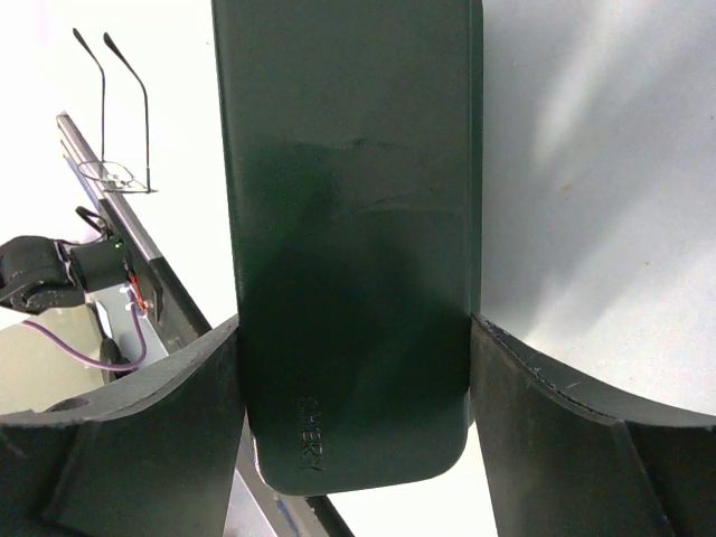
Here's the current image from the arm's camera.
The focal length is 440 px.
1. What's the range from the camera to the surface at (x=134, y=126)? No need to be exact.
Approximately 45 cm.
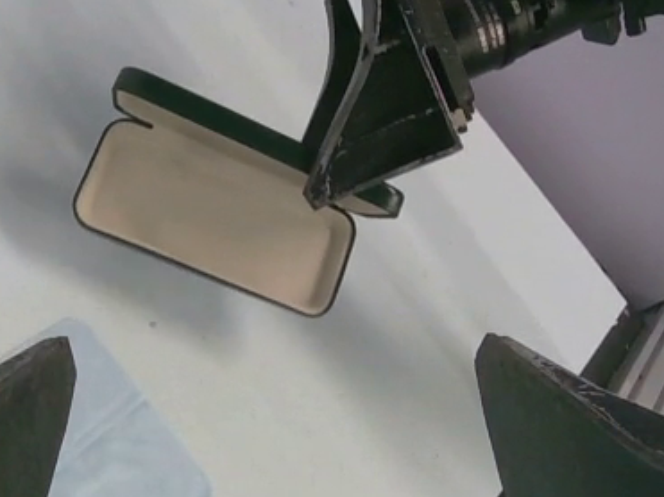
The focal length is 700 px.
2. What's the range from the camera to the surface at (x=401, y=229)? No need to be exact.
Approximately 63 cm.
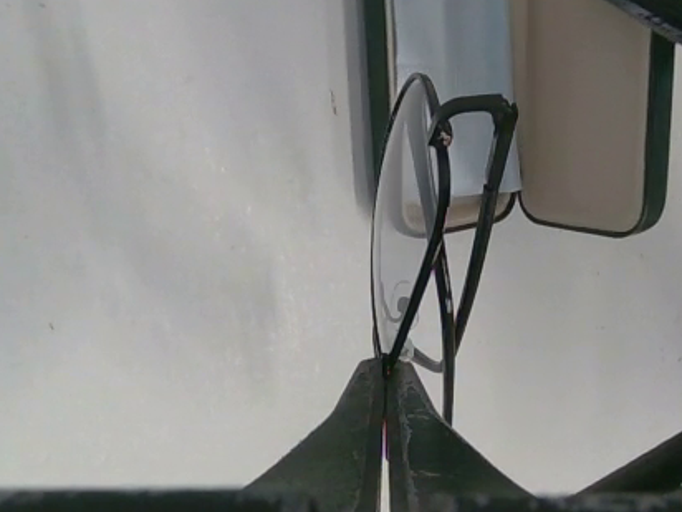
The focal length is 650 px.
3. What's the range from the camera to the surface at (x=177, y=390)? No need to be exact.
Approximately 24 cm.
